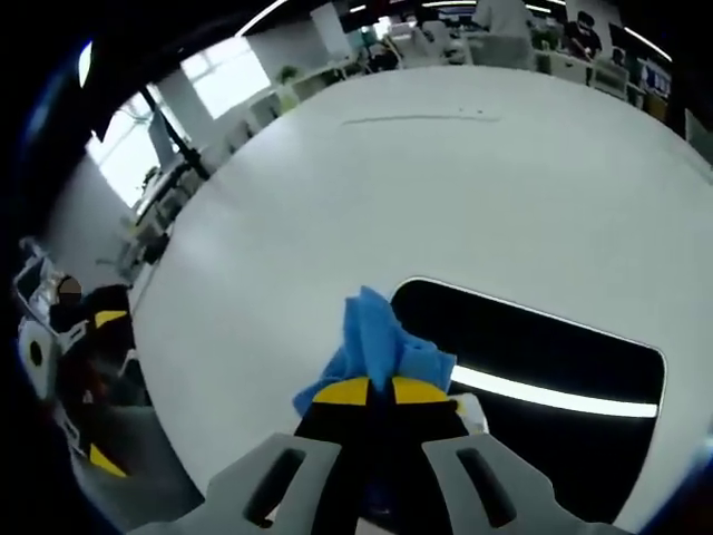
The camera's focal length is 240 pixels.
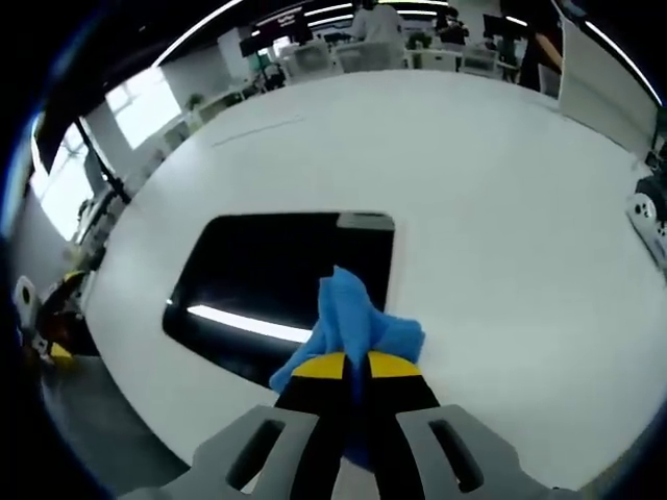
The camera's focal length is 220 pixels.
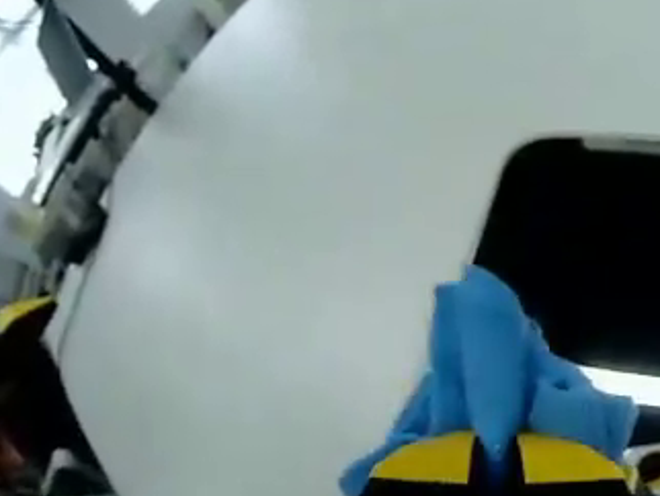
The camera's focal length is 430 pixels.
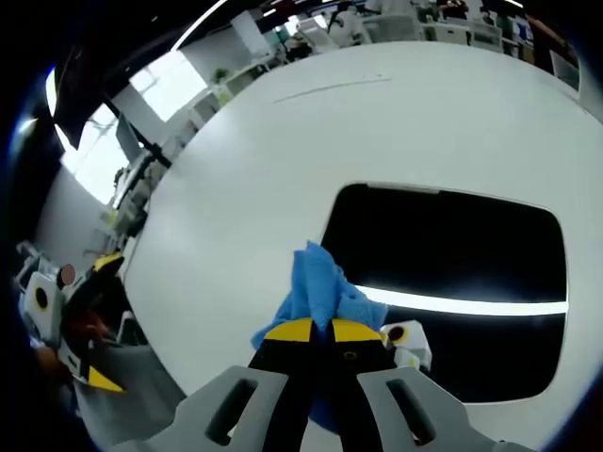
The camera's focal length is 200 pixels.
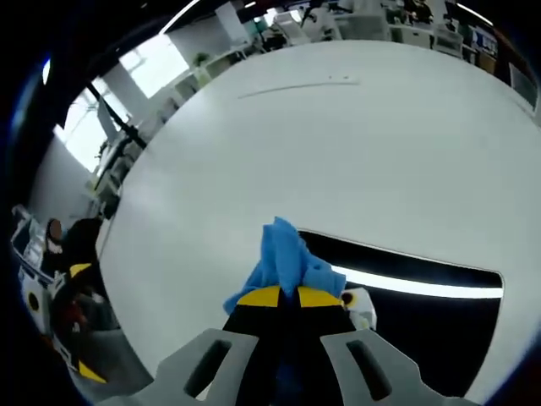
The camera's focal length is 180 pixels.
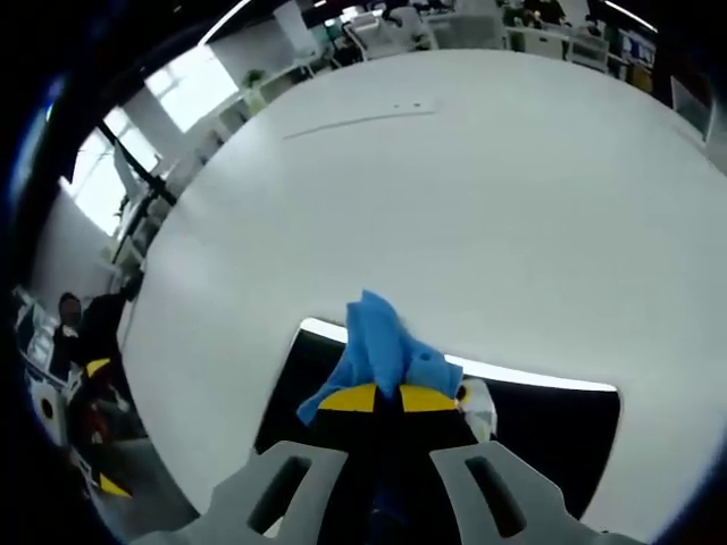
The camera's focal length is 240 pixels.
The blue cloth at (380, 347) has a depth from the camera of 11.6 cm.
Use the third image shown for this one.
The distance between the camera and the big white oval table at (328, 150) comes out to 27.4 cm.
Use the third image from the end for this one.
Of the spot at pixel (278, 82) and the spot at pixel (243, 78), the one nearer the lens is the spot at pixel (278, 82).
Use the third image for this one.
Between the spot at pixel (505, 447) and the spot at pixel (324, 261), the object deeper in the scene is the spot at pixel (324, 261).
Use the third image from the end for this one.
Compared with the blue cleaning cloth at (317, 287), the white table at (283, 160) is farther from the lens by 13.8 cm.
